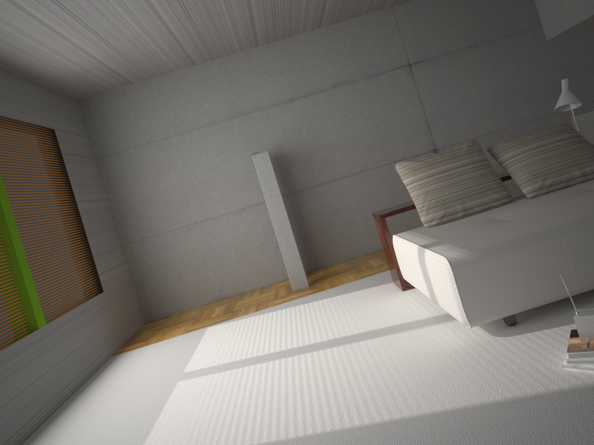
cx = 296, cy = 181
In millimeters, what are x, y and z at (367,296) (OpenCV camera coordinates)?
(656, 1075, 4771)

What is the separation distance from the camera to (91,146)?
686 cm

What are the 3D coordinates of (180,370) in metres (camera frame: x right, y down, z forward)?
(-0.96, 1.57, 4.25)

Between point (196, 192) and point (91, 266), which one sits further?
point (196, 192)

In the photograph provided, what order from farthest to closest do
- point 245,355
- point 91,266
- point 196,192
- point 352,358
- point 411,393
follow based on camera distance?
point 196,192 → point 91,266 → point 245,355 → point 352,358 → point 411,393

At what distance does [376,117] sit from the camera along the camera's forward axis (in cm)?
701

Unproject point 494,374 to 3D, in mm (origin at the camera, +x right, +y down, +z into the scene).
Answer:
(985, 964, 2558)

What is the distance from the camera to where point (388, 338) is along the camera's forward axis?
3.51 metres

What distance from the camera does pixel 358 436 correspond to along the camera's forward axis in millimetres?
2364

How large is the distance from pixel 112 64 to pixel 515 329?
500cm

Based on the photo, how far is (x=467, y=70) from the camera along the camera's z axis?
7046 mm

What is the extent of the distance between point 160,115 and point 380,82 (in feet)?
9.95

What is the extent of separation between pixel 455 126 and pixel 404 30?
1.49 meters

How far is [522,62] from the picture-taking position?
7.06 m

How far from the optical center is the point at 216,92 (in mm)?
6960

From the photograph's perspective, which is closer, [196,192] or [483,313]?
[483,313]

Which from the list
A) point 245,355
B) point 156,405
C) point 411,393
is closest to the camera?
point 411,393

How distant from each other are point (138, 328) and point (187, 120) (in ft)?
9.15

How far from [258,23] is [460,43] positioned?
9.47 ft

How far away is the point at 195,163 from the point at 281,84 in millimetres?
1577

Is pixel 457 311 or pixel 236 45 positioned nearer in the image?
pixel 457 311

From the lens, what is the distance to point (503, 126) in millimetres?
7047

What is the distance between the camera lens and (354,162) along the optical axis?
6995mm
